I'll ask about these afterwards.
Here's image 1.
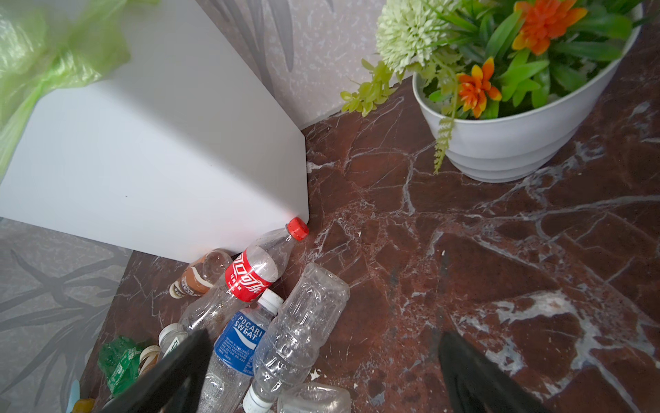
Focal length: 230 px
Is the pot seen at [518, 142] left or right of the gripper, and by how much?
Around 14.7 cm right.

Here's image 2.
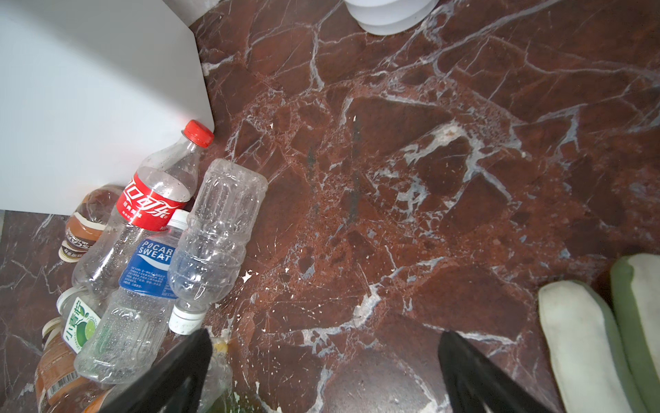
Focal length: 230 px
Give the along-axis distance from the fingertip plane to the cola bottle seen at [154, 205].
About 17.9 cm, forward only.

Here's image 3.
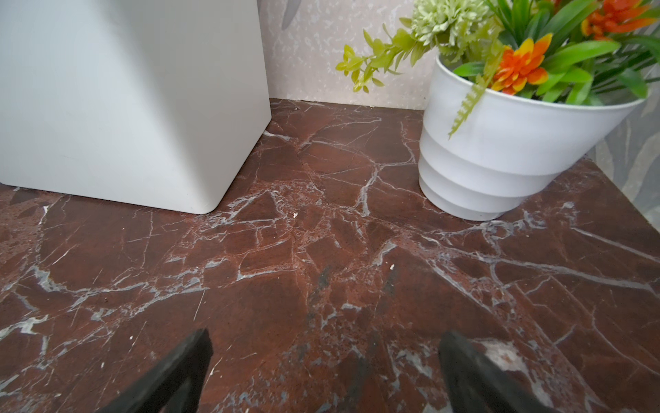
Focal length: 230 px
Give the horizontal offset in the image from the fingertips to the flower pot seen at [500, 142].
12.2 cm right or so.

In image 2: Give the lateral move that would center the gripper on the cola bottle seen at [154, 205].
My estimate is 18.8 cm left.

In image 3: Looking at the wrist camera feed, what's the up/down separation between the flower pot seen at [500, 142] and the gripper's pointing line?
Just 5.4 cm up.

